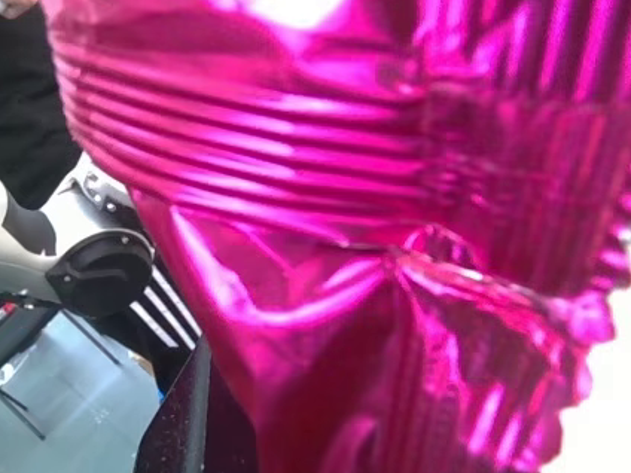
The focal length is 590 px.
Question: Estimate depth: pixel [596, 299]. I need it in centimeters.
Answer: The depth is 6.2 centimeters.

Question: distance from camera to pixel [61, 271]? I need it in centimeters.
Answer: That's 33.6 centimeters.

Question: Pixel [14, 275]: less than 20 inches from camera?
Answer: Yes

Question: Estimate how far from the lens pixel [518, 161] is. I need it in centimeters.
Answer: The depth is 5.9 centimeters.

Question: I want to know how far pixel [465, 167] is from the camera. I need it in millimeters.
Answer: That's 60 millimeters.

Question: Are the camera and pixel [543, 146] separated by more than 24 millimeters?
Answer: Yes

